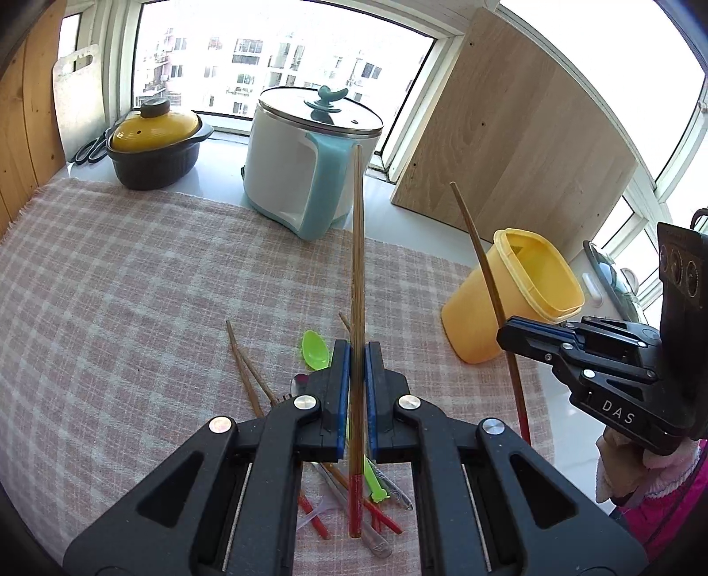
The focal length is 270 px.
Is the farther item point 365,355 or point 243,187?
point 243,187

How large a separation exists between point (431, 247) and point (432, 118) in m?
0.218

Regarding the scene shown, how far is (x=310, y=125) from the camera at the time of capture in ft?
0.802

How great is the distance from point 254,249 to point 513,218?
1.625ft

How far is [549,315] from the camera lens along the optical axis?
20.4 cm

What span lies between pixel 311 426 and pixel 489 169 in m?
0.502

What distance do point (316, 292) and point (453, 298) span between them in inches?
6.57

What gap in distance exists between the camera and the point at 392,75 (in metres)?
0.416

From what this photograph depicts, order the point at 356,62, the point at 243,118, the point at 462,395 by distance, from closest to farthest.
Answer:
the point at 462,395
the point at 356,62
the point at 243,118

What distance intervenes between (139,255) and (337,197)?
0.242 m

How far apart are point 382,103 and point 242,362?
51.5cm

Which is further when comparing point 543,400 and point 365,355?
point 543,400

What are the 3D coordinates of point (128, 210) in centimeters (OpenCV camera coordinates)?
(-31.3, -9.6, 27.2)

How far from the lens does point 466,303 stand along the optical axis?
0.296m

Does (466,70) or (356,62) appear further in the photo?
(356,62)

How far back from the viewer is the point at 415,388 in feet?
0.886

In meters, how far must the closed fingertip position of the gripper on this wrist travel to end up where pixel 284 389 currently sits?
0.132

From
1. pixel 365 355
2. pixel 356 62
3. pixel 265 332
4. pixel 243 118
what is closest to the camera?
pixel 365 355

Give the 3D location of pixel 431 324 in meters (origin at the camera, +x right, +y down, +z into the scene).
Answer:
(0.096, 0.056, 0.333)

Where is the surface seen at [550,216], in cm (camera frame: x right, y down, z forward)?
(43.4, -14.1, 48.2)

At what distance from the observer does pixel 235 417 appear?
19.5 cm

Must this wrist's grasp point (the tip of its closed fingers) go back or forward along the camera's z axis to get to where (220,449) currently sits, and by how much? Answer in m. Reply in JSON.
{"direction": "back", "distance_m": 0.076}

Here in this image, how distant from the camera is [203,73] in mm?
381

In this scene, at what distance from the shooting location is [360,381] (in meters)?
0.110

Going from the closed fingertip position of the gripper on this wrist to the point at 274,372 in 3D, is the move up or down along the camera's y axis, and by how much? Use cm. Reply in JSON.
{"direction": "down", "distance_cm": 5.0}

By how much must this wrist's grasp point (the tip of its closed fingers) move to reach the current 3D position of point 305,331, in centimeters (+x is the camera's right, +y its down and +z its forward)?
(-5.0, 1.7, 14.0)

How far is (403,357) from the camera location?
0.950 feet
